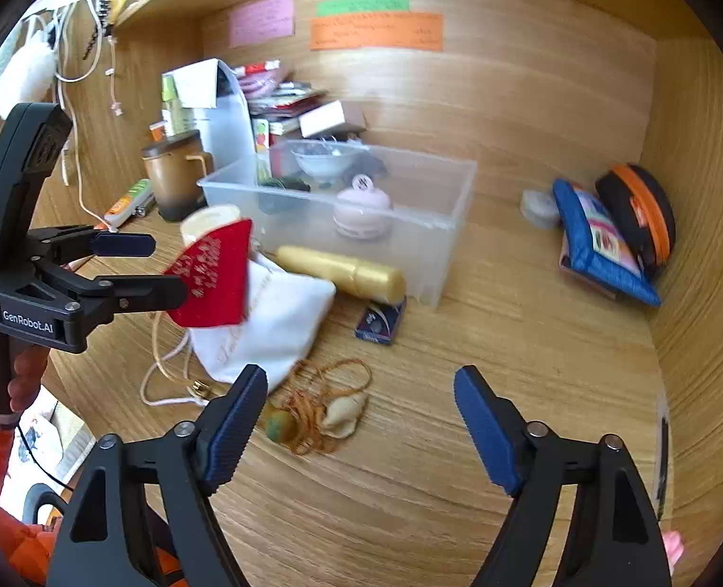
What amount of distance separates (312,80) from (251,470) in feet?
1.672

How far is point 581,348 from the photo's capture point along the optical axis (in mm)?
193

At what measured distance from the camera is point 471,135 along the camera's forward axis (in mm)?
352

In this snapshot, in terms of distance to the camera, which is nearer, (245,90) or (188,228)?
(188,228)

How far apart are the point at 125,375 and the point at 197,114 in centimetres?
40.9

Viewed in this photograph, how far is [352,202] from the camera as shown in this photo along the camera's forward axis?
200mm

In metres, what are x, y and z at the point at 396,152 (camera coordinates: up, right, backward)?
(0.161, 0.040, -0.307)

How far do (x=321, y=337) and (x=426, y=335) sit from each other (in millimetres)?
76

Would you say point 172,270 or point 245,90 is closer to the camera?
point 172,270

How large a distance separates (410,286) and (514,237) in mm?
176

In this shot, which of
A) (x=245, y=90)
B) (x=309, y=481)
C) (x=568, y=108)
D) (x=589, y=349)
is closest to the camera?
(x=309, y=481)

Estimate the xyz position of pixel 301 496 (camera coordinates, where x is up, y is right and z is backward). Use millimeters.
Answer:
(-107, -32, -125)

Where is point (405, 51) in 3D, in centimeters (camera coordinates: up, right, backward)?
(34.1, 6.3, -30.3)

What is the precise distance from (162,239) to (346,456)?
13.55 inches

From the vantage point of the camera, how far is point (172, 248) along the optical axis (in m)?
0.297

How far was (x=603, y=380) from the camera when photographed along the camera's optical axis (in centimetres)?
16.8

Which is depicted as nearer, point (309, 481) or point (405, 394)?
point (309, 481)

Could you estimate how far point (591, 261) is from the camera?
0.678ft

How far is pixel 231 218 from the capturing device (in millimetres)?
208

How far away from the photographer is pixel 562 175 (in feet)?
1.058

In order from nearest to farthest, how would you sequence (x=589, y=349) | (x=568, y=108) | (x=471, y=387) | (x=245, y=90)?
1. (x=471, y=387)
2. (x=589, y=349)
3. (x=568, y=108)
4. (x=245, y=90)

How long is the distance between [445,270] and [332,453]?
0.466ft

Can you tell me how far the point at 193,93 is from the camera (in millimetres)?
293
